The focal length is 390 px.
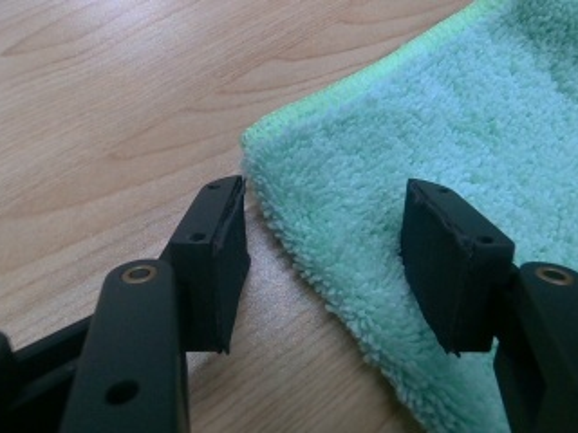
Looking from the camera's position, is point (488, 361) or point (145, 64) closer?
point (488, 361)

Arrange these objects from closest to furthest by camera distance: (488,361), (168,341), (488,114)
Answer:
(168,341), (488,361), (488,114)

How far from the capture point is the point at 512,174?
0.344 ft

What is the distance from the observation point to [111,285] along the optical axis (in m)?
0.068

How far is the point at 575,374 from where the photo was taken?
0.048m

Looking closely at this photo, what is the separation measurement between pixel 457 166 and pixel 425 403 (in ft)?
0.198

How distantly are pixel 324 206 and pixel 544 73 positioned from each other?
8.5 centimetres

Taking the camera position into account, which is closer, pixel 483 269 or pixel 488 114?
pixel 483 269

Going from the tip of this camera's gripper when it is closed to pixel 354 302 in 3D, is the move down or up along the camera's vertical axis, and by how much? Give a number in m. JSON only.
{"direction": "down", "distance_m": 0.018}

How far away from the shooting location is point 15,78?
127mm

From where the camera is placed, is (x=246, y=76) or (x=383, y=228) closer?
(x=383, y=228)

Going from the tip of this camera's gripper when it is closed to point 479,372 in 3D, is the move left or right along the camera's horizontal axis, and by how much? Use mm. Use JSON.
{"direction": "right", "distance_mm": 30}

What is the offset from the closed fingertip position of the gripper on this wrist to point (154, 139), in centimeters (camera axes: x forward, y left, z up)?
(1.0, 5.4, 2.6)

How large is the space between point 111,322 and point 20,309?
5.9 centimetres

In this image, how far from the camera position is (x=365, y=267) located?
9.6 centimetres

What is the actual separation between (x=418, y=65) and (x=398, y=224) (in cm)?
4.9

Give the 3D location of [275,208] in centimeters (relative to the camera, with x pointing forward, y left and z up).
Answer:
(9.7, 0.3, 0.2)

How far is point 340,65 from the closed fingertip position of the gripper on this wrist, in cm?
5.9

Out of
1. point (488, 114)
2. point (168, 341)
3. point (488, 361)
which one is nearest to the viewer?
point (168, 341)

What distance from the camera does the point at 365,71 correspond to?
110 mm

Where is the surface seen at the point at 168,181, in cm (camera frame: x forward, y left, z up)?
(11.6, 3.5, 1.0)

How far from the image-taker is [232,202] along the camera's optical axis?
88 mm

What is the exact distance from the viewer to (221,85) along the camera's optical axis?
0.425 feet

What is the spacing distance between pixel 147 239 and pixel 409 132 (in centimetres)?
7.8

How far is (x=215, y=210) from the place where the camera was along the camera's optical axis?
0.271ft

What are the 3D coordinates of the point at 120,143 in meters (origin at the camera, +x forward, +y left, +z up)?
(0.120, 0.051, 0.022)

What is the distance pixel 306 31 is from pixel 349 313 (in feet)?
0.333
